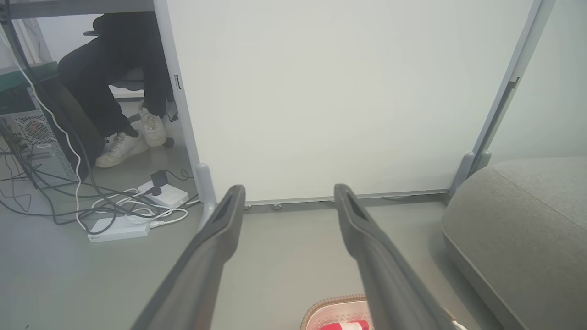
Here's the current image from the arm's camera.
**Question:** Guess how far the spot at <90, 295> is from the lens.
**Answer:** 56.6cm

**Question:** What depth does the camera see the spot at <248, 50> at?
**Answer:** 55.1cm

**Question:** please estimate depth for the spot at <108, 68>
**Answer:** 100.5cm

